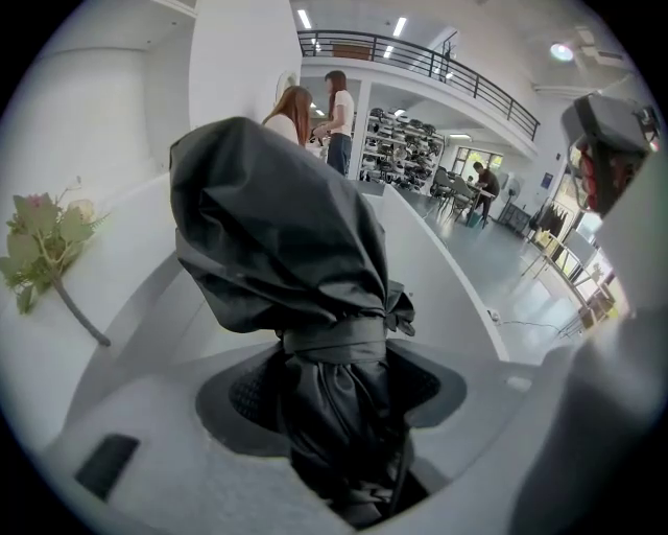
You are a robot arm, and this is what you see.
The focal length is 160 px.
* **larger camera distance the strap seen at (332,340) or point (366,170):** Point (366,170).
* **more distant: point (440,147) or point (307,335):** Point (440,147).
* **distance between the strap seen at (332,340) and point (366,170):** 4.6 meters.
* **farthest of point (192,232) and point (445,183):** Point (445,183).
* **real distance point (415,179) to point (307,335):** 4.9 meters.
* **point (415,179) distance from lens:** 3.7 meters.
* **straight-line distance point (440,147) to point (192,232):** 5.2 meters.
